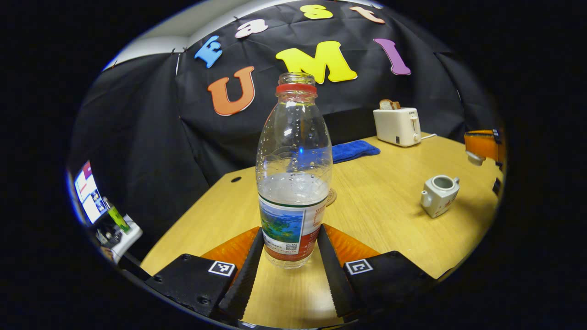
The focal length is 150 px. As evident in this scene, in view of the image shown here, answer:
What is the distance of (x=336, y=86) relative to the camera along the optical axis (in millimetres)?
539

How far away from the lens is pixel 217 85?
0.596 m

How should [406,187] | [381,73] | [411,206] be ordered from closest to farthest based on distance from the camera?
[411,206], [406,187], [381,73]

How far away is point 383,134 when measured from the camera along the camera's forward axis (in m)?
0.499

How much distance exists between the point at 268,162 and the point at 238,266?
88mm

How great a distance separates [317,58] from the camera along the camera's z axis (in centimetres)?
48.8

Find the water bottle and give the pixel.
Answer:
(293, 183)

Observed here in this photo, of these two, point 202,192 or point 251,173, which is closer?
point 251,173

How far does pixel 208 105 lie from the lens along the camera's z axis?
2.086 ft

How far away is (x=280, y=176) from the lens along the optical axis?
0.322ft

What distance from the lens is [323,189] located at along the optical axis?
10.5cm

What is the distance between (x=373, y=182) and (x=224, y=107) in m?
0.746

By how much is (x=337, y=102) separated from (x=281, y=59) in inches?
14.21

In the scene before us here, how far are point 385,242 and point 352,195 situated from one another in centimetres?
14.6

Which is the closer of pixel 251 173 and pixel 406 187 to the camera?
pixel 406 187

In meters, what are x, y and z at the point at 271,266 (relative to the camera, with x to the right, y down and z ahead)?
(-0.032, 0.170, 0.172)

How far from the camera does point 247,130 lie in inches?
25.91

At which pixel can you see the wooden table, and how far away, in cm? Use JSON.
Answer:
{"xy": [385, 220], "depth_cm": 19.4}

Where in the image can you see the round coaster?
[331, 197]

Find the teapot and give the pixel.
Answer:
(439, 195)

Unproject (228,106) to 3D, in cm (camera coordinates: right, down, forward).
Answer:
(-32.5, -35.3, 63.1)
